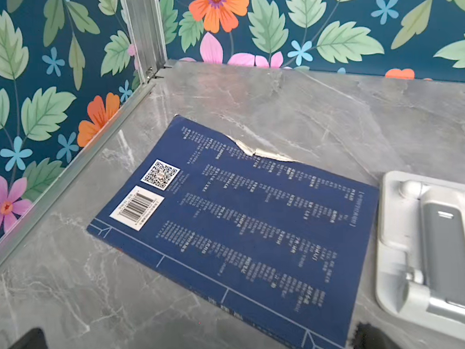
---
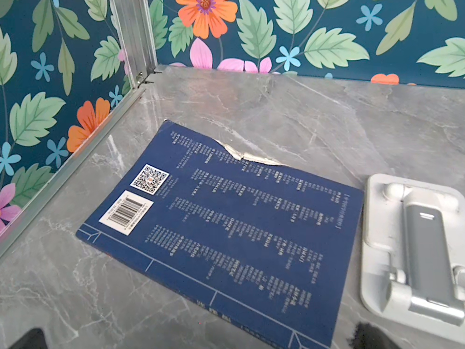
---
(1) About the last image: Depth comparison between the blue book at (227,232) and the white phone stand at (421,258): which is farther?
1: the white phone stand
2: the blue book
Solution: 2: the blue book
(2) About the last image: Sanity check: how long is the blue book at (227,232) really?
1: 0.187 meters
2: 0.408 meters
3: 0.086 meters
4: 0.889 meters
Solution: 1: 0.187 meters
